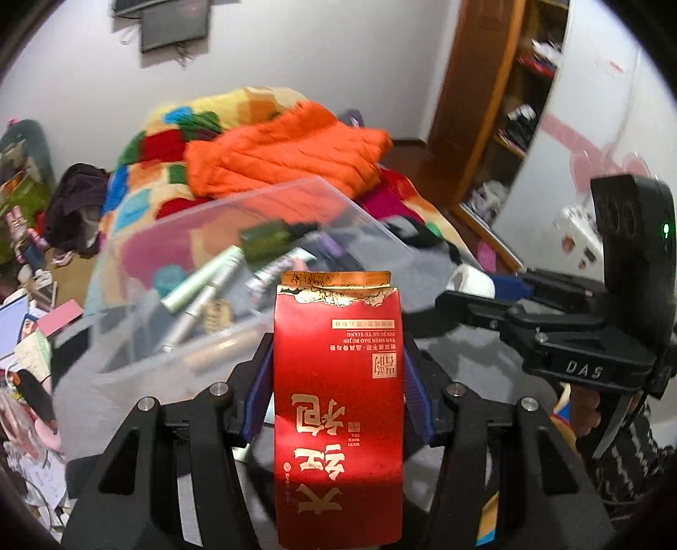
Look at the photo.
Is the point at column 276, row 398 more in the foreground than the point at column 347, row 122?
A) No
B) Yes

B

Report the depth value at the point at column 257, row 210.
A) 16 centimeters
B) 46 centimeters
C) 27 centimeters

C

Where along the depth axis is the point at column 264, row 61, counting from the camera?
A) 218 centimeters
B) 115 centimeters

B

